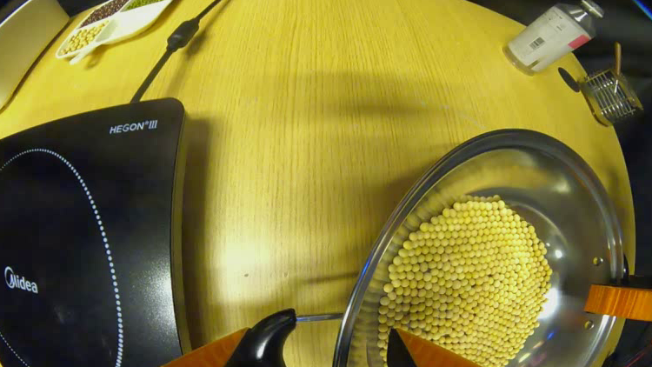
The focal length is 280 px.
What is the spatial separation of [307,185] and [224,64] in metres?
0.136

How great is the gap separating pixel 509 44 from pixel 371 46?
0.205m

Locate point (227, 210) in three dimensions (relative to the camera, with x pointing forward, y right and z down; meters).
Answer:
(0.168, -0.063, 0.018)

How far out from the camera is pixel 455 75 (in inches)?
9.26

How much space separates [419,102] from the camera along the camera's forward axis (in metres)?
0.216

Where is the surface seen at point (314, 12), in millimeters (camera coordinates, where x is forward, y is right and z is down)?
(233, -11, -199)

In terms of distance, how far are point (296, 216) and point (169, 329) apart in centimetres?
10.8

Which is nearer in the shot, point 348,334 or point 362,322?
point 348,334

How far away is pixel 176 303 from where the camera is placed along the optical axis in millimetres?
114

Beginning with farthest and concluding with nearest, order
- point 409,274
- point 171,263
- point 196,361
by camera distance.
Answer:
1. point 409,274
2. point 171,263
3. point 196,361

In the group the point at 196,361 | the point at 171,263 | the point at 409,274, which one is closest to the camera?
the point at 196,361

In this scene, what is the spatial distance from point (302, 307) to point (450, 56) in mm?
296

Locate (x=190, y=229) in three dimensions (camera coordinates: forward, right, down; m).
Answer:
(0.161, -0.087, 0.031)

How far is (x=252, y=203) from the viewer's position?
0.565ft

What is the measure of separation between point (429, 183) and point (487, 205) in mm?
101

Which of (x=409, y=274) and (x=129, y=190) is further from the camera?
(x=409, y=274)

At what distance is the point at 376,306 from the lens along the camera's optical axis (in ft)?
0.517

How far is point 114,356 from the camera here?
0.091 m

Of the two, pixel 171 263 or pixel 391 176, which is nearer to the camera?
pixel 171 263

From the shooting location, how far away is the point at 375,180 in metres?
0.189

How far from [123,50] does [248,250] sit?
0.258 meters

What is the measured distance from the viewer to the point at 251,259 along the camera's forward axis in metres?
0.162

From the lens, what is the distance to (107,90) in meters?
0.180
